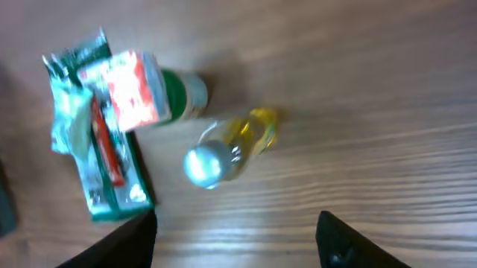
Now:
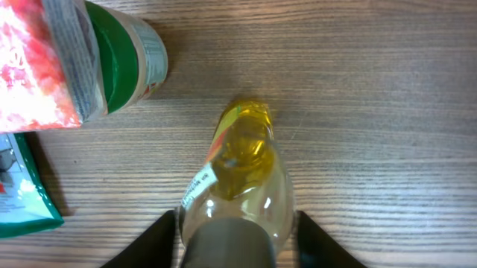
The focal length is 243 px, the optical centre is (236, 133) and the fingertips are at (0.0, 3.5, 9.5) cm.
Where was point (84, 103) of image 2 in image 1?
[160, 109]
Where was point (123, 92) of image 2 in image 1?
[178, 109]
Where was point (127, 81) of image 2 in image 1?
[180, 103]
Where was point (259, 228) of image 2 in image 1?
[224, 144]
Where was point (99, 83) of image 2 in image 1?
[166, 100]
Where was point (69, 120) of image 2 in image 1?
[154, 118]
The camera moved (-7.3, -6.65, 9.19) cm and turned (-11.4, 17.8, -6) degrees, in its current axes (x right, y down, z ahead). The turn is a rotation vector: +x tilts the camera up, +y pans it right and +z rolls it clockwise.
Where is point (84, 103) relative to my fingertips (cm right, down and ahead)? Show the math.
Same point in image 1: (160, 109)
Lens distortion: small
With the camera's turn undone = (160, 109) rotated by (11.4, -17.8, 6) degrees = (65, 35)
Disparity in y = 35 - 103 = -68 px
Pixels from centre = 35 - 133 = -98 px
Depth = (focal length * move down - pixels from centre * move ahead) / disparity = (243 * (-6.65) - (-98) * 9.19) / (-68) = (-1615.95 - (-900.62)) / (-68) = -715.33 / (-68) = 10.5 cm
Right of the camera = (x - centre x) * depth / focal length = (84 - 236) * 10.5 / 243 = -6.6 cm
Down from the camera = (y - centre y) * depth / focal length = (103 - 133) * 10.5 / 243 = -1.3 cm
From the fingertips = (right, down, depth) - fingertips = (-6.6, -1.3, 10.5) - (0.0, 3.5, 9.5) = (-6.6, -4.8, 1.0) cm
Is that point where the fingertips would close? no
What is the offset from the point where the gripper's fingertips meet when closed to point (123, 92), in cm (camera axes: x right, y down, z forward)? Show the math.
Same point in image 1: (178, 109)
Lens distortion: small
With the camera's turn undone = (178, 109) rotated by (11.4, -17.8, 6) degrees = (90, 39)
Disparity in y = 39 - 92 = -53 px
Pixels from centre = 39 - 133 = -94 px
Depth = (focal length * move down - pixels from centre * move ahead) / disparity = (243 * (-6.65) - (-94) * 9.19) / (-53) = (-1615.95 - (-863.86)) / (-53) = -752.09 / (-53) = 14.2 cm
Right of the camera = (x - centre x) * depth / focal length = (123 - 236) * 14.2 / 243 = -6.6 cm
Down from the camera = (y - centre y) * depth / focal length = (92 - 133) * 14.2 / 243 = -2.4 cm
From the fingertips = (right, down, depth) - fingertips = (-6.6, -2.4, 14.2) - (0.0, 3.5, 9.5) = (-6.6, -5.9, 4.7) cm
Is that point where the fingertips would close? no
